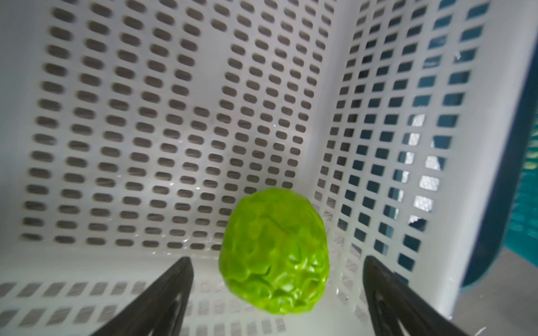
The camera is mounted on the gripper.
1. Before grasping the white basket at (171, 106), what lateral and vertical alignment move is needed? Use cm. Tell me briefly.
That's 6.9 centimetres to the left and 6.2 centimetres up.
2. Is the white basket beyond where the jaws end up after a 10 centimetres advance along their pointing direction? Reply YES or NO.
NO
